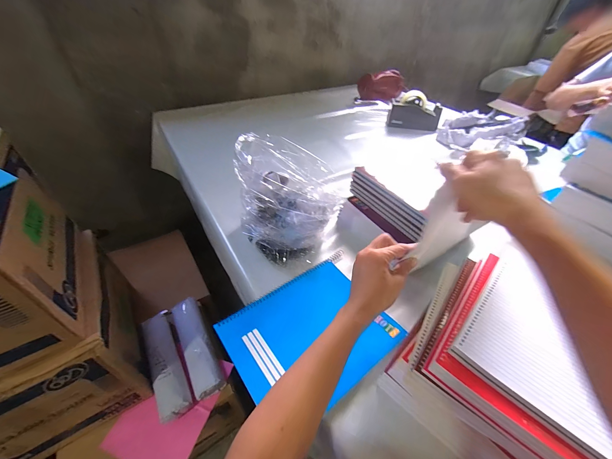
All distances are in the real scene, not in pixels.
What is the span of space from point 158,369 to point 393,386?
2.092ft

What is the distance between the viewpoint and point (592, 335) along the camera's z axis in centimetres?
19.0

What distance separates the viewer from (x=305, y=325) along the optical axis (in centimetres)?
44.7

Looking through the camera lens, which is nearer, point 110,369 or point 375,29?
point 110,369

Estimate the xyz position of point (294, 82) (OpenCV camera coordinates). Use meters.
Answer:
(-0.062, -0.764, 1.384)

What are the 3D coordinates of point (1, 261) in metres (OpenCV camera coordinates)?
(-0.458, 0.048, 0.399)

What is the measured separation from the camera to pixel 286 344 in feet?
1.380

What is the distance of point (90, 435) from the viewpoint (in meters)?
0.634

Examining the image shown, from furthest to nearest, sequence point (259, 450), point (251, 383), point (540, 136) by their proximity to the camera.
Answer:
1. point (540, 136)
2. point (251, 383)
3. point (259, 450)

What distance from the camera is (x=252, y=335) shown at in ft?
1.383

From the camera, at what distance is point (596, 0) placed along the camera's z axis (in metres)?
1.300

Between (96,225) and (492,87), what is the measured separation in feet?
9.024

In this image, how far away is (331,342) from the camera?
0.311 m

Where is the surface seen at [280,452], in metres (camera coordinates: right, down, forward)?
(-0.024, 0.213, 0.253)

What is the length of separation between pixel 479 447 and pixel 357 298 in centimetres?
23.1

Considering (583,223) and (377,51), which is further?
(377,51)

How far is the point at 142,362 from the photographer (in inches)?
28.03

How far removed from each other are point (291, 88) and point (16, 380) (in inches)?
56.71

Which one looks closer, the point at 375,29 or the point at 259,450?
the point at 259,450

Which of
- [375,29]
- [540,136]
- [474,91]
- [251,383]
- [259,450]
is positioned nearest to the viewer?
[259,450]

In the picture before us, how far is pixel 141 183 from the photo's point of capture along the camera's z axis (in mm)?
1380

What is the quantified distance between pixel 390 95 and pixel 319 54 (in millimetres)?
426

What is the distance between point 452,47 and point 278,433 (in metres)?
2.258
